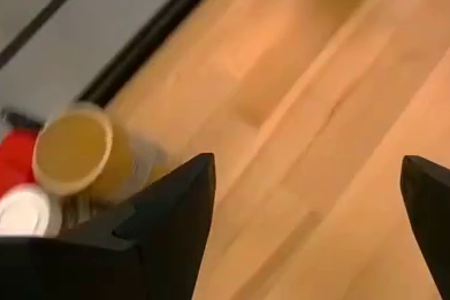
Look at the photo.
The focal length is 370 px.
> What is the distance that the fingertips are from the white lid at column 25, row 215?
Measured from the fingertips, the white lid at column 25, row 215 is 215 mm away.
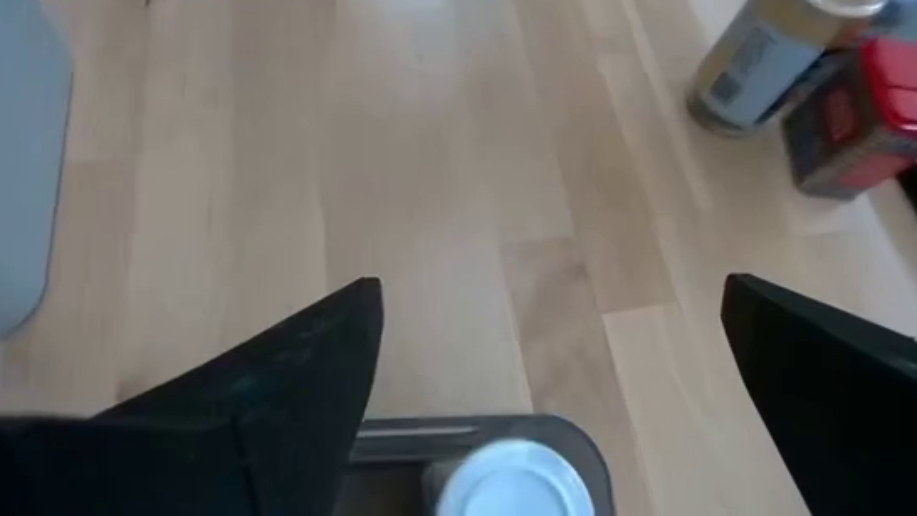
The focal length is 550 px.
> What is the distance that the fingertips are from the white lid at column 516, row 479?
Measured from the fingertips, the white lid at column 516, row 479 is 72 mm away.
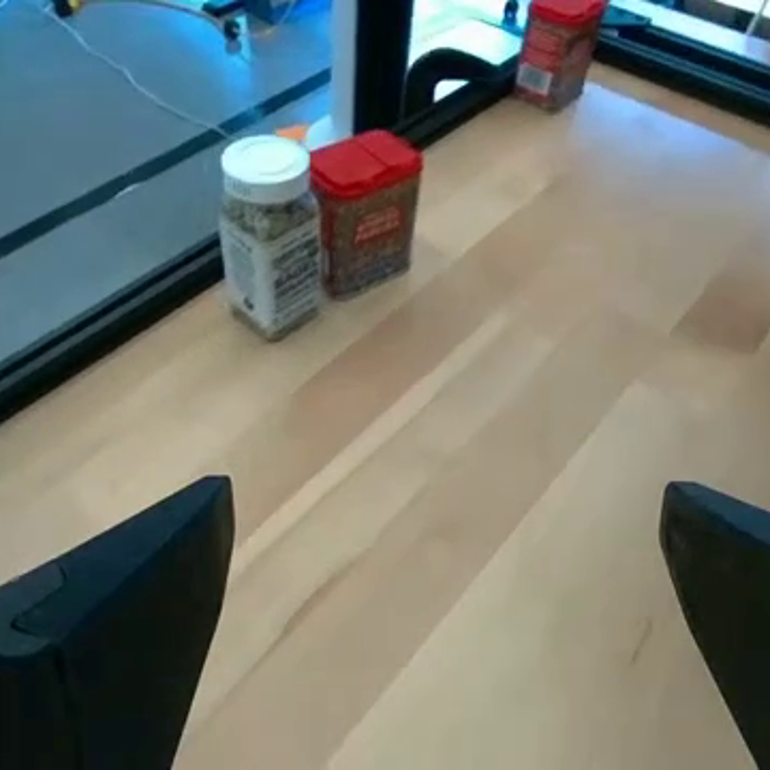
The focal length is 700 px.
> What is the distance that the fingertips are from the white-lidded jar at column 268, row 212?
Measured from the fingertips, the white-lidded jar at column 268, row 212 is 273 mm away.
